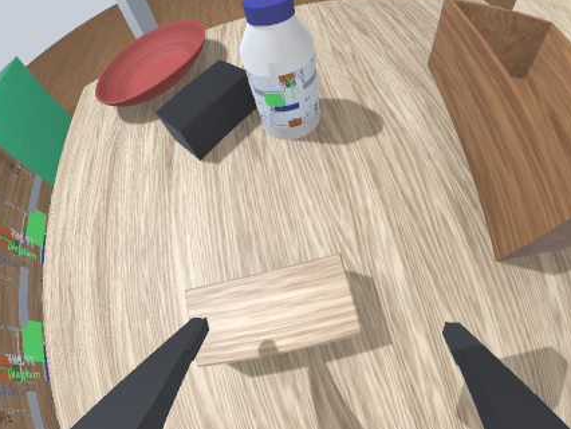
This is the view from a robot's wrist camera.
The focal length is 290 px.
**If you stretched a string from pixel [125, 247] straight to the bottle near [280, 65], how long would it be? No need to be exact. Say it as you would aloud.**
one hundred eighty-five millimetres

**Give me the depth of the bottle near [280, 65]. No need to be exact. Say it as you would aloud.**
one hundred sixty-one millimetres

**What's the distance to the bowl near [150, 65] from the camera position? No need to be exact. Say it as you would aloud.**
three hundred eighteen millimetres

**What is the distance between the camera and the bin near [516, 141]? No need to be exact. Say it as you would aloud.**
one hundred twenty-seven millimetres

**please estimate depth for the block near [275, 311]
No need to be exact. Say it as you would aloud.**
one hundred forty-one millimetres

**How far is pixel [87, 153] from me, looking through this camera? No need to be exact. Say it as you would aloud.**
two hundred seventy-nine millimetres

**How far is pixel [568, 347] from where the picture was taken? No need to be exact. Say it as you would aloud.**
one hundred twenty-two millimetres

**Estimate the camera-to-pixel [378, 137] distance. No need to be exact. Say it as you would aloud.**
two hundred seventeen millimetres

